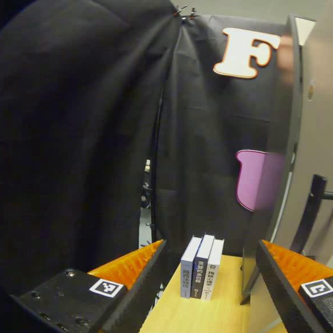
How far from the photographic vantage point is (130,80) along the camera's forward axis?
53.0 centimetres

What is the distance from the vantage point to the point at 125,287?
74 millimetres

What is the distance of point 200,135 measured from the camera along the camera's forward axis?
712mm

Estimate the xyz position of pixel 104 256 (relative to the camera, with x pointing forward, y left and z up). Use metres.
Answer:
(0.628, 0.271, -0.396)

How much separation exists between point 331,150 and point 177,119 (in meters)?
0.601

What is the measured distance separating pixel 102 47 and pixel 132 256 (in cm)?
53.7

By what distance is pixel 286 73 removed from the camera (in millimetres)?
343

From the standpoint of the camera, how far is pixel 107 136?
1.762 feet

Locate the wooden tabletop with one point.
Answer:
(192,327)

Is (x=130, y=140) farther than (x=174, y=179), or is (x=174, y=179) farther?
(x=174, y=179)

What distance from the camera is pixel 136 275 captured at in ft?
0.306

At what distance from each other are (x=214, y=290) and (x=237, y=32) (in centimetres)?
120.8

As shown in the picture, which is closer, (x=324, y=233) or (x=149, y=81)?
(x=324, y=233)

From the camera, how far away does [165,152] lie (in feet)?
2.386

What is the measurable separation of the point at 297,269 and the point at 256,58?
0.790 m

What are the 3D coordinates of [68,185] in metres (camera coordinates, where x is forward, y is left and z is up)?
(0.451, 0.275, -0.058)

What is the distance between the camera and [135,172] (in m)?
0.671

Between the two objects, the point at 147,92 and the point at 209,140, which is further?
the point at 209,140
